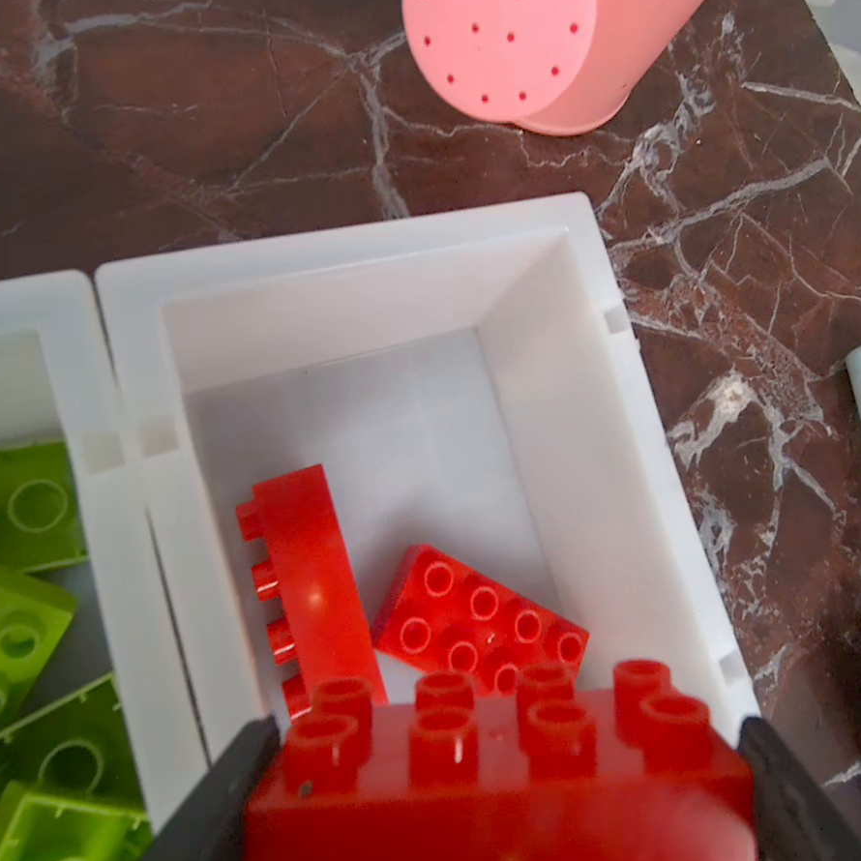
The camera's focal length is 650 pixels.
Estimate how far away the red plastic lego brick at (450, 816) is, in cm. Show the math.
True size: about 6.1 cm
Opposite edges: (247, 832), (752, 794)
Size in pixels = sqrt((752 - 247)^2 + (832 - 794)^2) = 506 px
Distance from the camera = focal length * true size / size in pixels = 650 * 6.1 / 506 = 7.8 cm
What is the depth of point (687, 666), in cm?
17.2
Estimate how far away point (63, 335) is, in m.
0.126
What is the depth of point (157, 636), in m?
0.121
